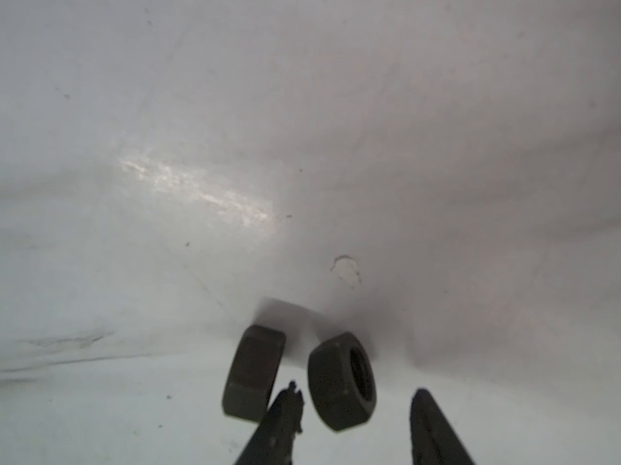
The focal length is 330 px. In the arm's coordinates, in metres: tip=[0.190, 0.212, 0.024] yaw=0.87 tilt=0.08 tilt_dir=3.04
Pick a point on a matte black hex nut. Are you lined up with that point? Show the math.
Matte black hex nut: pixel (341, 384)
Where the gripper would land: (347, 407)
Offset right in the image: about -0.002 m
Offset up in the image: about 0.013 m
Image right, in the arm's axes = (cos(yaw), sin(yaw)) = (cos(0.87), sin(0.87)) = (0.645, 0.764)
Image up, in the arm's axes = (-sin(yaw), cos(yaw)) = (-0.764, 0.645)
Move = offset right * image right + offset up * image up = -0.002 * (0.645, 0.764) + 0.013 * (-0.764, 0.645) = (-0.011, 0.007) m
Target = tip + move = (0.190, 0.212) + (-0.011, 0.007) = (0.179, 0.219) m
Length of the move = sqrt((-0.011)^2 + 0.007^2) = 0.013 m
Lined up (within 0.02 m)? 0.013 < 0.02, so yes
